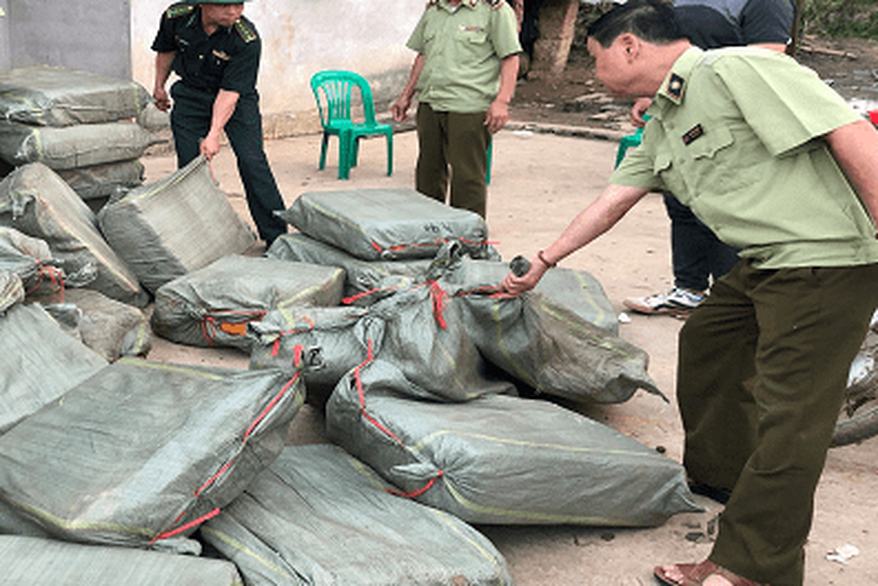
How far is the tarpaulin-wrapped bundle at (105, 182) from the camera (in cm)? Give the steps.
Edges: (61, 178), (143, 166)
Physical size ≈ 37.4 cm
Apparent size = √((143 − 61)² + (178 − 166)²) = 83 px
Focal length ≈ 990 px
Distance from the camera = focal length × physical size ÷ apparent size = 990 × 37.4 ÷ 83 = 446.1 cm
